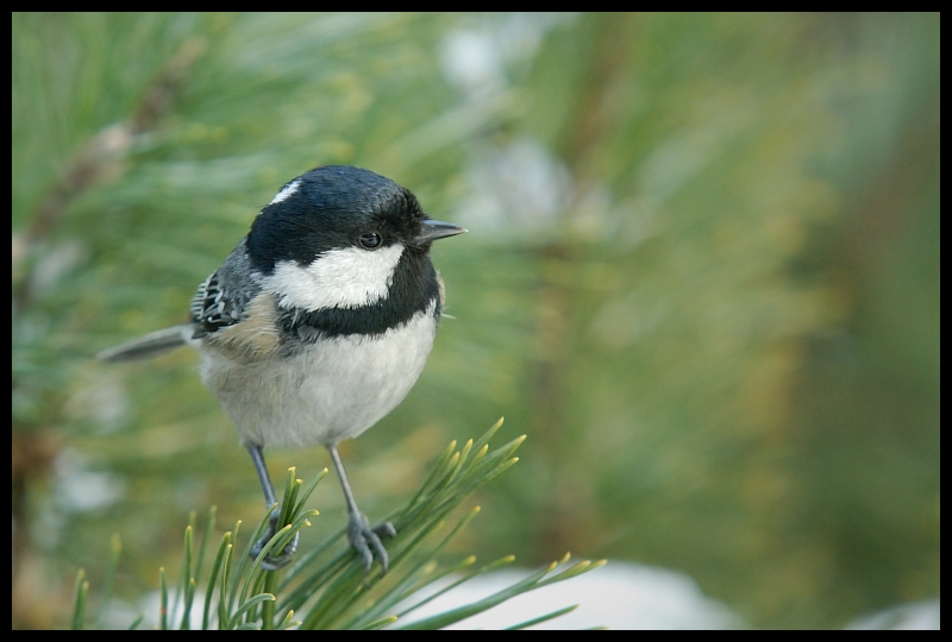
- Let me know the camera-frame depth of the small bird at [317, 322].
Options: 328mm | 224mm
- 224mm
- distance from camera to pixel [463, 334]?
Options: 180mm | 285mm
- 285mm
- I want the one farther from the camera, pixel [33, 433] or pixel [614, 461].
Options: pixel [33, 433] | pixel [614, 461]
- pixel [614, 461]
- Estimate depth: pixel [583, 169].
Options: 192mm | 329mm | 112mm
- 329mm
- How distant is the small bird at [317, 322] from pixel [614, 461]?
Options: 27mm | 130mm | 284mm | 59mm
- 130mm
